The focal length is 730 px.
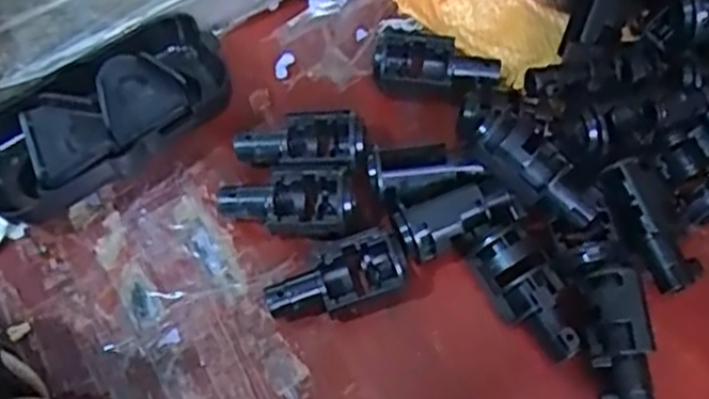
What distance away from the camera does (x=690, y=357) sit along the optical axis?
10.55 inches

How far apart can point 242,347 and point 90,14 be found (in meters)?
0.157

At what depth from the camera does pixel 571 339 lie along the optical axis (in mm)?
256

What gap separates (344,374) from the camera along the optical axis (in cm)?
27.2

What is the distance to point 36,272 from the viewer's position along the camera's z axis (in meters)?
0.294

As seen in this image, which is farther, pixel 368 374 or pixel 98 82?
pixel 98 82

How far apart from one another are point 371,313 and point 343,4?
15.5 centimetres

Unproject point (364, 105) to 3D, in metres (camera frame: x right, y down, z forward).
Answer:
(0.005, -0.042, 0.327)

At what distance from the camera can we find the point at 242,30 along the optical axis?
35.0 cm

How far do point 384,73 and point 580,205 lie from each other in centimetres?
9.8

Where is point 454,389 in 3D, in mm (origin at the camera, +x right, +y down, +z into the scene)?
(36, 69, 267)

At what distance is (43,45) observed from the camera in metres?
0.312

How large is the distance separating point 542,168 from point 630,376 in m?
0.078

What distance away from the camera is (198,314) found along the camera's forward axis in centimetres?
28.5

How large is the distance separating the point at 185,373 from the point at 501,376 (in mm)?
117

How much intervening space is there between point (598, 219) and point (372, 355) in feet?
0.325

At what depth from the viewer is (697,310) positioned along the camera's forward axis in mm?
276

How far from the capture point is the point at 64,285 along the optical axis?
0.953 ft

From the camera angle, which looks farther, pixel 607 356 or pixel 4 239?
pixel 4 239

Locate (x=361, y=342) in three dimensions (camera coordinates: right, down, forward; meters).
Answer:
(0.003, 0.055, 0.279)
